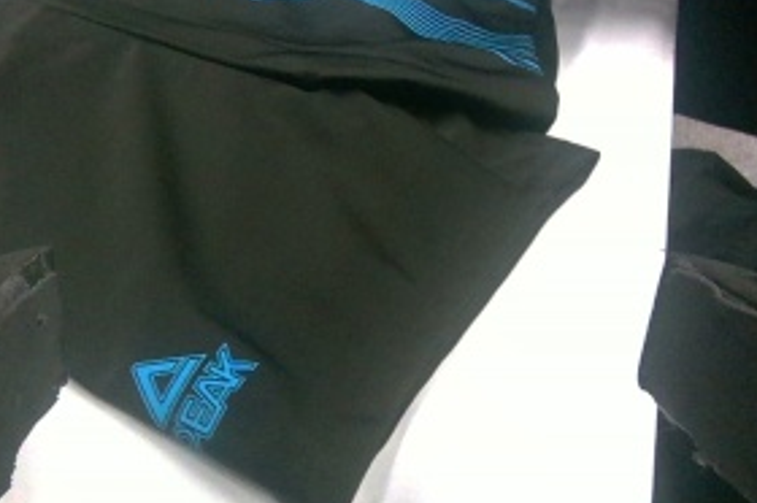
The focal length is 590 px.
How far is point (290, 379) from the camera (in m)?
0.165
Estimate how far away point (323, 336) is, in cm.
17.9
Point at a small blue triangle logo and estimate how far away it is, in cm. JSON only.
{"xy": [190, 393], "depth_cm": 15.8}
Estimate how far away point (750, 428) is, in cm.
7.0
